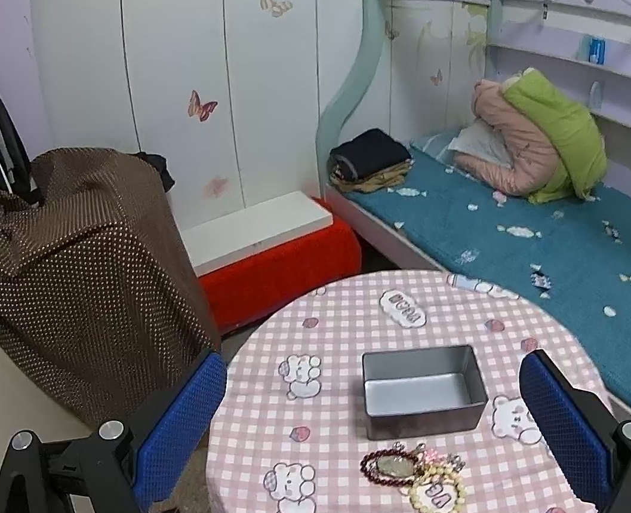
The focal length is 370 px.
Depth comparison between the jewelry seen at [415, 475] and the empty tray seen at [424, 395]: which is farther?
empty tray
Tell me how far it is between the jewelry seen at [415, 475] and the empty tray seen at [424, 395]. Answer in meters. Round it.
0.12
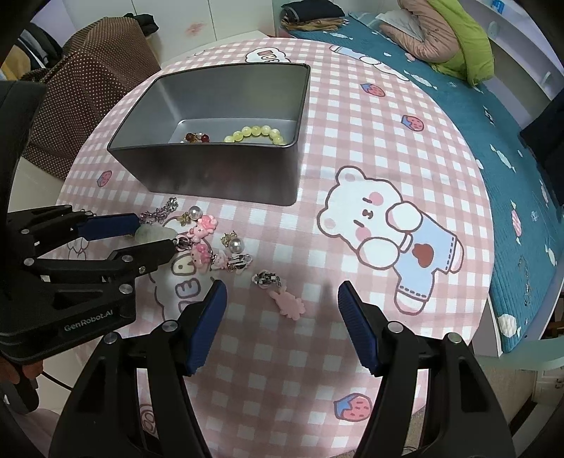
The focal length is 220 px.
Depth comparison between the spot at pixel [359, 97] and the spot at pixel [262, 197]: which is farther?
spot at pixel [359, 97]
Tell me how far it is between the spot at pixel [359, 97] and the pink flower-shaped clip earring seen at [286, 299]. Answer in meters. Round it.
0.23
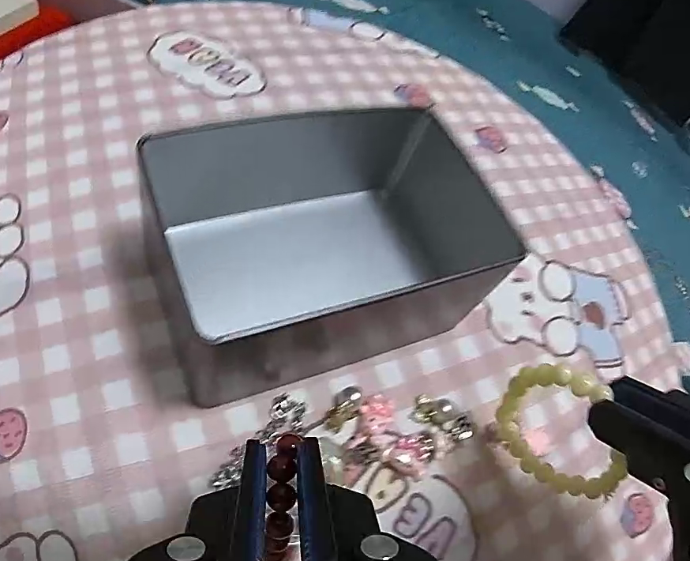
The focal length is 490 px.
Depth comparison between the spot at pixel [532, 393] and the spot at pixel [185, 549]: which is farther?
spot at pixel [532, 393]
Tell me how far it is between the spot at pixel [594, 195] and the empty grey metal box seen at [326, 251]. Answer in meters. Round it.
0.25
